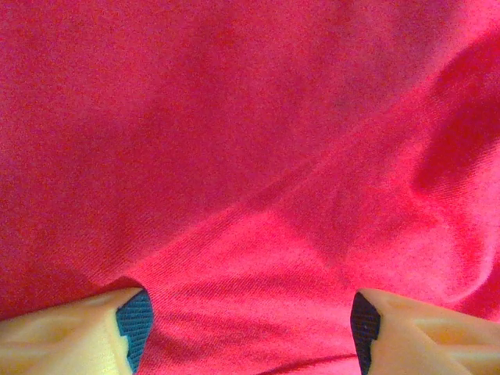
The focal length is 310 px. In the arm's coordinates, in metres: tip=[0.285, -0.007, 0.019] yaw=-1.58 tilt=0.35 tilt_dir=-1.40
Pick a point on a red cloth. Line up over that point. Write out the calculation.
Red cloth: at (254, 160)
Spot straight below the gripper: (242, 292)
Gap right in the image ~ 0.005 m
Gap up in the image ~ 0.042 m
Image right, in the arm's axes = (cos(yaw), sin(yaw)) = (cos(-1.58), sin(-1.58)) = (-0.009, -1.000)
Image up, in the arm's axes = (-sin(yaw), cos(yaw)) = (1.000, -0.009)
Move = gap right * image right + gap up * image up = 0.005 * (-0.009, -1.000) + 0.042 * (1.000, -0.009) = (0.042, -0.005) m
New position = tip + move = (0.285, -0.007) + (0.042, -0.005) = (0.327, -0.012) m
Distance to move = sqrt(0.042**2 + (-0.005)**2) = 0.042 m
Lined up already (within 0.02 m)? 0.042 >= 0.02, so no
